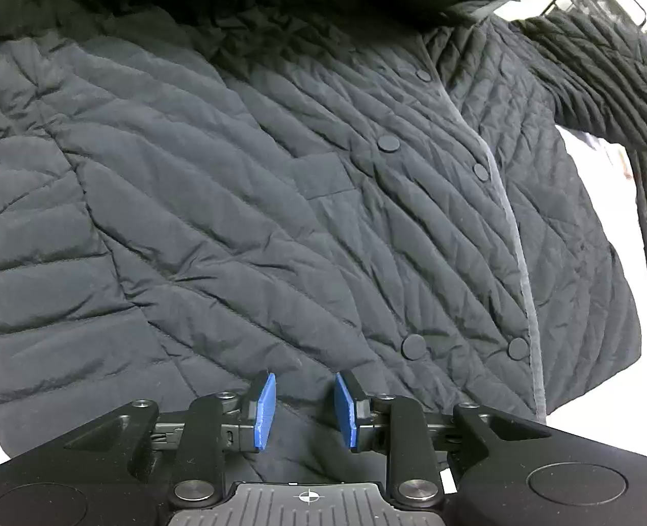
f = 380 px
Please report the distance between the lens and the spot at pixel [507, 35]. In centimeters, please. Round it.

41 centimeters

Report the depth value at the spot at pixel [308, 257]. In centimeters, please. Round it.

18 centimeters

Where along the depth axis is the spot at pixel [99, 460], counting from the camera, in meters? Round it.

0.06 meters

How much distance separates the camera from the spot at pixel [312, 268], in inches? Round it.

7 inches

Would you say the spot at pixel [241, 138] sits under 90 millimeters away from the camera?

No

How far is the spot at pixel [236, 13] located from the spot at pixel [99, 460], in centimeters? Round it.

31 centimeters

